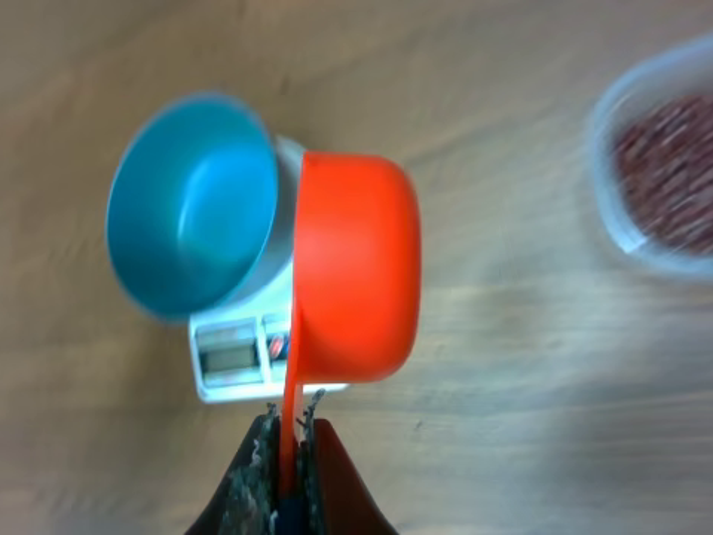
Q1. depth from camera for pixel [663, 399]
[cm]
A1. About 30.8 cm from the camera.

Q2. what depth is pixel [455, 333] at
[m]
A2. It's about 0.359 m away.

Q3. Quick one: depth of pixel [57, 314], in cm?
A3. Close to 53.7 cm.

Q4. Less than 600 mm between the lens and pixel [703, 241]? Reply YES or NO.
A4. YES

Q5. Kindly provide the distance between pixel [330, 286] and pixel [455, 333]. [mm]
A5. I'd say 284 mm.

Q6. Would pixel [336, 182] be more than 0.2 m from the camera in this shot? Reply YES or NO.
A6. NO

